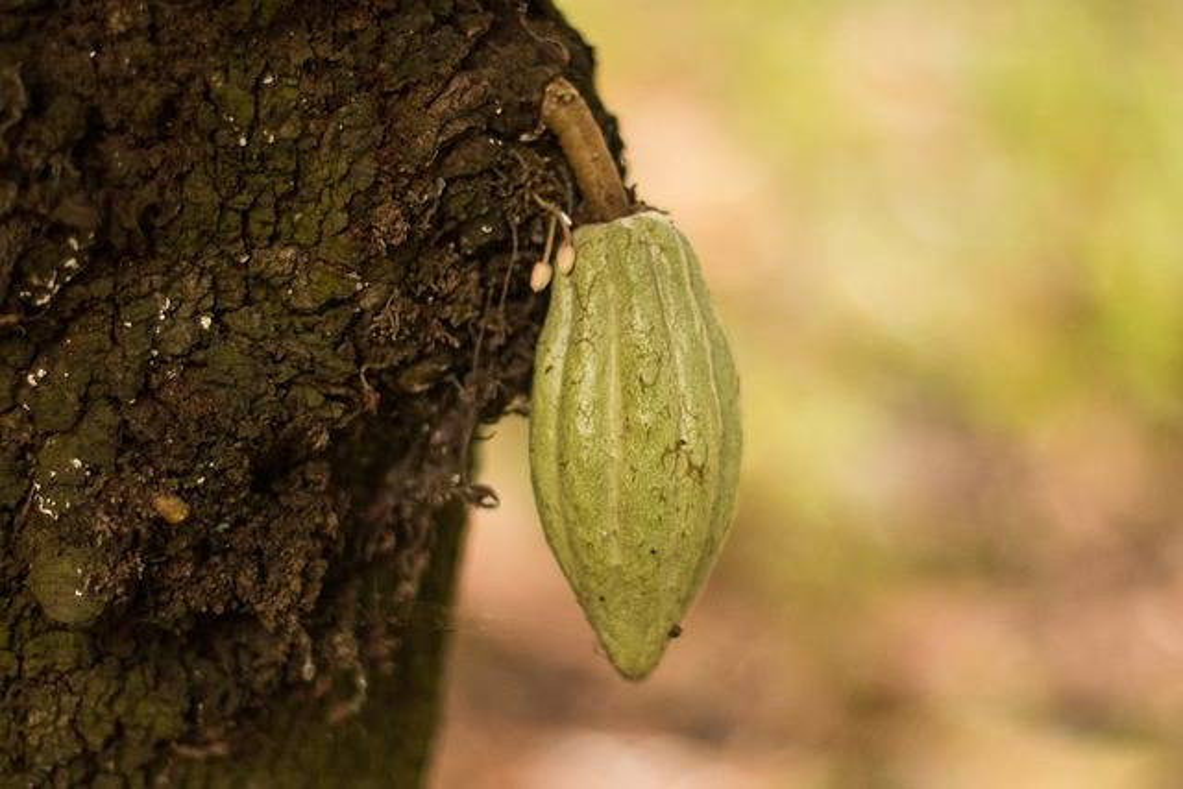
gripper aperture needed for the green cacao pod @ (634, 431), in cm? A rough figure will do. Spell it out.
Seven centimetres

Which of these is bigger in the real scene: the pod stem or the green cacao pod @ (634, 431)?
The green cacao pod

